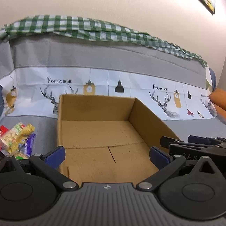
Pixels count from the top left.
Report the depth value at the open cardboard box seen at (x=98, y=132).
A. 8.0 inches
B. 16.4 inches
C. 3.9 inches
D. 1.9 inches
B.
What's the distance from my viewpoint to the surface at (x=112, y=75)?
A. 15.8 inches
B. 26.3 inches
B.
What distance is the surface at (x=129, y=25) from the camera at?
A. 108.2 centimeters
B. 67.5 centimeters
B.
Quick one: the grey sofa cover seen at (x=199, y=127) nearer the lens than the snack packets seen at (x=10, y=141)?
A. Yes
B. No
B.
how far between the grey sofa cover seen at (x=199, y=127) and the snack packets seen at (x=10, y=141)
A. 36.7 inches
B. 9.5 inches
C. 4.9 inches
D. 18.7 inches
A.
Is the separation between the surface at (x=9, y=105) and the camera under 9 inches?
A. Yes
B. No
B.
